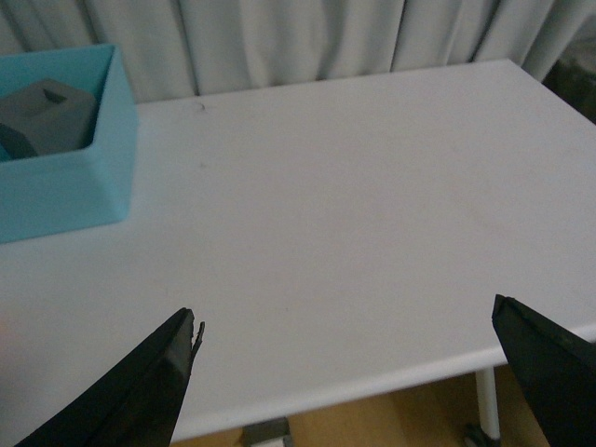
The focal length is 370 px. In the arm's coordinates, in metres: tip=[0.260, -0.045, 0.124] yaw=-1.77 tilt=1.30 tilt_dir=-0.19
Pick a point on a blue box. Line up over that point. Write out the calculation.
Blue box: pixel (57, 193)
Spot straight below the gripper: below the picture
Error right in the picture ≈ -0.247 m
Error up in the picture ≈ 0.217 m
Picture right, in the arm's axes = (cos(yaw), sin(yaw)) = (cos(-1.77), sin(-1.77)) = (-0.198, -0.980)
Picture up, in the arm's axes = (-sin(yaw), cos(yaw)) = (0.980, -0.198)
Move = error right × picture right + error up × picture up = -0.247 × (-0.198, -0.980) + 0.217 × (0.980, -0.198) = (0.262, 0.199) m
Target = tip + move = (0.260, -0.045) + (0.262, 0.199) = (0.522, 0.154) m
Length of the move = √(0.262² + 0.199²) = 0.329 m
Already lined up (within 0.02 m)? 0.329 ≥ 0.02, so no
